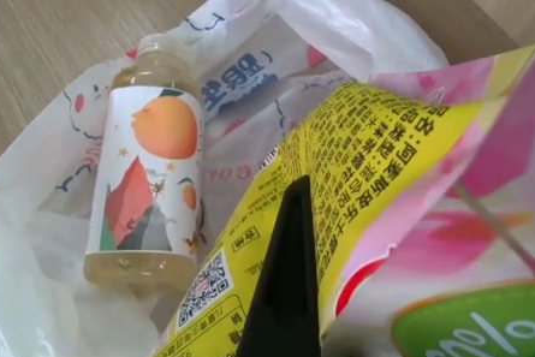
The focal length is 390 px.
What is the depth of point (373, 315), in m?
0.061
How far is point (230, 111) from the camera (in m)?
0.296
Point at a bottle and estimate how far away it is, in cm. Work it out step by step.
Pixel: (143, 239)
Edges: (100, 162), (200, 167)
Size in pixels = √((200 − 100)² + (167 − 162)²) = 100 px
Actual size ≈ 5.8 cm
Depth = focal length × actual size / size in pixels = 390 × 5.8 / 100 = 22.6 cm
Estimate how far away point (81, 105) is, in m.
0.240
